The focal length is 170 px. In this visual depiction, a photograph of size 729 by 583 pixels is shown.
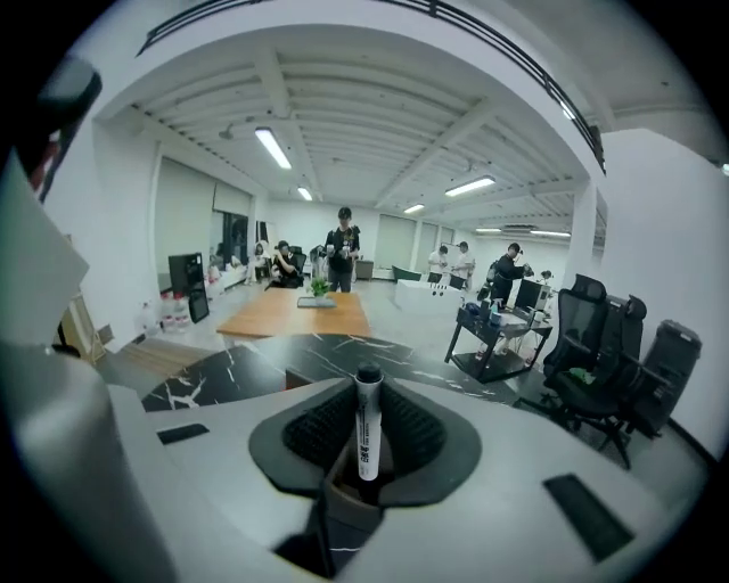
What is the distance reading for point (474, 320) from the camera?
1.343 meters

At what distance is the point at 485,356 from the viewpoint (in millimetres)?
1188

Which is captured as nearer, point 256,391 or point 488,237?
point 256,391

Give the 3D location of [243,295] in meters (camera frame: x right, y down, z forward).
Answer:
(-2.893, 0.057, 3.498)

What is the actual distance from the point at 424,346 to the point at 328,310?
5.623 ft

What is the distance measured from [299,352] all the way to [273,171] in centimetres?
470.7

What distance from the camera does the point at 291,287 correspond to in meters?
3.130

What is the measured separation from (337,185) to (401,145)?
265.9cm

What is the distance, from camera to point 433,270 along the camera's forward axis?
4.590 meters

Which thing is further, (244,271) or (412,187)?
(244,271)

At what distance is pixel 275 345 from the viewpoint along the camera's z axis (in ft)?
1.535

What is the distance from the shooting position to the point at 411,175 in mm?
2808

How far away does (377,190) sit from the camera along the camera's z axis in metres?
4.487

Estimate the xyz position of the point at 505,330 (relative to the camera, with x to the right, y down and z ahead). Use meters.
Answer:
(1.108, 0.304, 1.152)

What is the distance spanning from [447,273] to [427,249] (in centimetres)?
126.6

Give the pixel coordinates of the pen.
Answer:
(367, 426)

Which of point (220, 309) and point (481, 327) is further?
point (220, 309)

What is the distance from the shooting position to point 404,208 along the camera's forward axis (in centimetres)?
501.2
